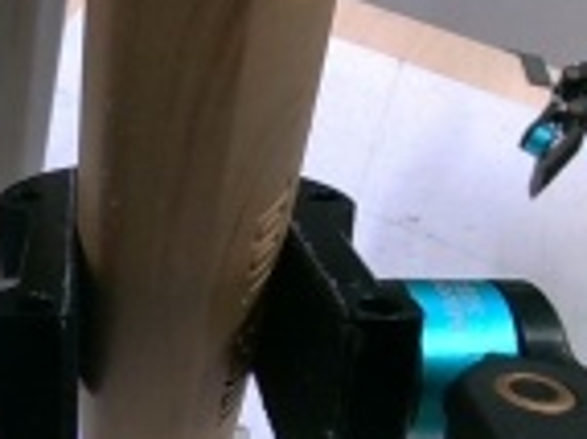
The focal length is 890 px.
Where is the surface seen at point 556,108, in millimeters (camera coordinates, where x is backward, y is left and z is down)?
(-502, -130, -58)

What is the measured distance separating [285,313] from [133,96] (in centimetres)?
3.1

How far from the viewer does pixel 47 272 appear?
0.271 feet

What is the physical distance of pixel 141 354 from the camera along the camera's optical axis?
0.297 ft

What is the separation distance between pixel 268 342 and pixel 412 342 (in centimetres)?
2.2

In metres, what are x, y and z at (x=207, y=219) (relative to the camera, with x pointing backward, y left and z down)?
(-0.081, 0.008, 0.000)

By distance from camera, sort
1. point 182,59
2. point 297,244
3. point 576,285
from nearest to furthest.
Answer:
point 182,59 < point 297,244 < point 576,285

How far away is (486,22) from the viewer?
2.102m

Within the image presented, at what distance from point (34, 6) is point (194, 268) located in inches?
2.93

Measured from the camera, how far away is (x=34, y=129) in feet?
0.516

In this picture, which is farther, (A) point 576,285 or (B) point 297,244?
(A) point 576,285

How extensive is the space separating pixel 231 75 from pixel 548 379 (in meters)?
0.035

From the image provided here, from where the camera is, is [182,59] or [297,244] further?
[297,244]

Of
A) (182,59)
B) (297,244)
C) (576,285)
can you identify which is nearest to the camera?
(182,59)

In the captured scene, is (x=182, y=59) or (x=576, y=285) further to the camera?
(x=576, y=285)

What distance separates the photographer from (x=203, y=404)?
0.097 metres

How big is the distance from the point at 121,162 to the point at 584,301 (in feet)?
1.945

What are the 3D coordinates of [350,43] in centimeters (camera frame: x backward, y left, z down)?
(-77.7, -4.4, -14.8)

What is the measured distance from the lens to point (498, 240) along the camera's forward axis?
65.3 cm

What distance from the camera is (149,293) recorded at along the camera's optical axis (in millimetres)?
86

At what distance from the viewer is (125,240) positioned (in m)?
0.083

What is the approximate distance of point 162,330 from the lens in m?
0.089
